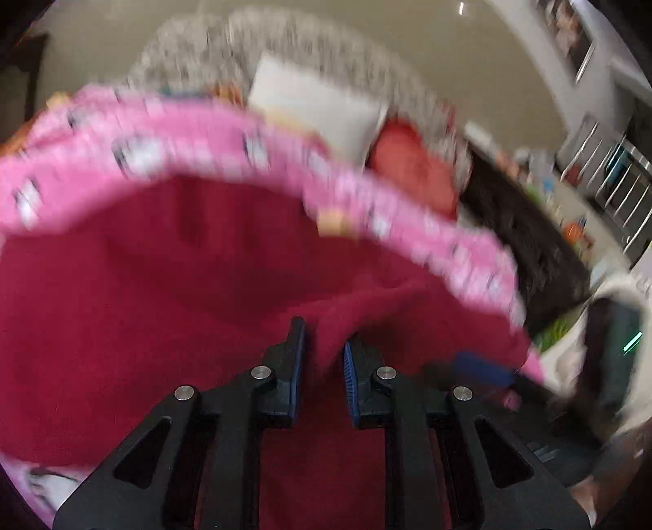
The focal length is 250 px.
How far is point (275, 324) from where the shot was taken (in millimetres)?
141

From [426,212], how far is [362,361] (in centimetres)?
50.2

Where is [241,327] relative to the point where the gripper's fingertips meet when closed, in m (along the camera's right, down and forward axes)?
(-0.045, -0.001, 0.001)

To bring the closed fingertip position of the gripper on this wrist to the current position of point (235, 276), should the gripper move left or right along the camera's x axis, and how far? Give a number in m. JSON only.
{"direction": "left", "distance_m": 0.053}

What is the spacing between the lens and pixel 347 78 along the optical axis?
62.4 centimetres

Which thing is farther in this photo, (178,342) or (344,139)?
(344,139)

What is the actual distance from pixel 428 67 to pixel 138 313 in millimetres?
1372

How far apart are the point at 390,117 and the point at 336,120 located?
0.267 meters

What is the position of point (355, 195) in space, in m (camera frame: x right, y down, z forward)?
(0.048, -0.106, 0.364)

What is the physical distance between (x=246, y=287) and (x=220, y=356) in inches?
1.83

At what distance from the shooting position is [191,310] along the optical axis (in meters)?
0.122

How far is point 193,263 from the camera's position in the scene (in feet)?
0.444

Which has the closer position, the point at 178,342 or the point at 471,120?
the point at 178,342

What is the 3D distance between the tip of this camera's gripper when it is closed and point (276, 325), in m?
0.029

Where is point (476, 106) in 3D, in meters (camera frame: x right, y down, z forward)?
(0.885, -0.924, 1.025)

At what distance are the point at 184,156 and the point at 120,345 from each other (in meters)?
0.166

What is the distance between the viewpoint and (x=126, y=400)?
0.080 metres

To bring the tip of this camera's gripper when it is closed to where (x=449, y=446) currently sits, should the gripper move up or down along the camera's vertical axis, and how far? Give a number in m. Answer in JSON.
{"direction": "down", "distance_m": 0.019}

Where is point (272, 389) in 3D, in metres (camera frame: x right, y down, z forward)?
(-0.017, 0.040, 0.075)

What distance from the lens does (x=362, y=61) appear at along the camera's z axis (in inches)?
23.69

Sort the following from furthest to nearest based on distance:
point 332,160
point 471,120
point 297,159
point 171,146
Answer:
point 471,120, point 332,160, point 297,159, point 171,146

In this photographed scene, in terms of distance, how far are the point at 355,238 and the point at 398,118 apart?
28.32 inches

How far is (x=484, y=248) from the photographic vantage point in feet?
1.666

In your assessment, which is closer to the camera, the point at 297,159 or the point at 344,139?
the point at 297,159

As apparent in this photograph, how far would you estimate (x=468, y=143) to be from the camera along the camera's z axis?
1.103 metres

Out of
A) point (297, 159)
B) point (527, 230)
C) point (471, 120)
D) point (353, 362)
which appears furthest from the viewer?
point (471, 120)

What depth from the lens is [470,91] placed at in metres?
0.949
